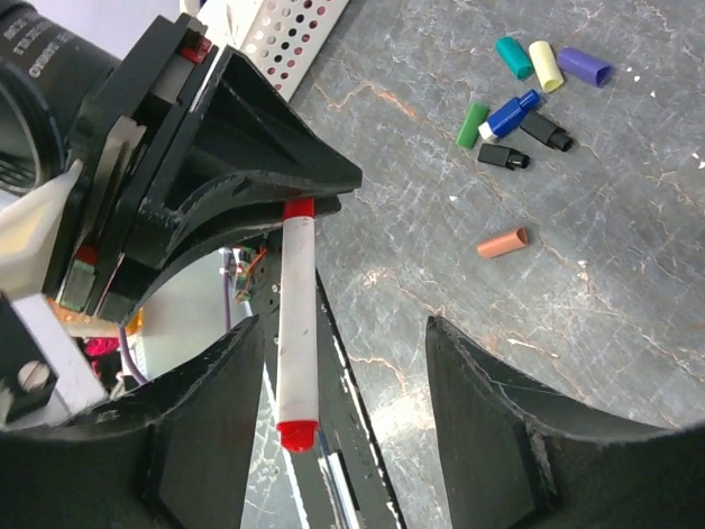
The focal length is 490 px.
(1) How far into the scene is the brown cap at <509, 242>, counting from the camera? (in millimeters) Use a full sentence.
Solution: The distance from the camera to the brown cap at <509, 242> is 304 mm.
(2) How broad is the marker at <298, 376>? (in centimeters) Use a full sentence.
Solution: The marker at <298, 376> measures 1.2 cm across.
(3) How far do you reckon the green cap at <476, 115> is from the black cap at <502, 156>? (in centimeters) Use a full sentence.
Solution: The green cap at <476, 115> and the black cap at <502, 156> sit about 4.1 cm from each other.
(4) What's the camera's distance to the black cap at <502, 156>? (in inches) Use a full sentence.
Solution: Measured from the camera, the black cap at <502, 156> is 12.2 in away.
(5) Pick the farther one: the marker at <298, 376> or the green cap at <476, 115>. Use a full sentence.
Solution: Comparing the marker at <298, 376> with the green cap at <476, 115>, the object at greater depth is the green cap.
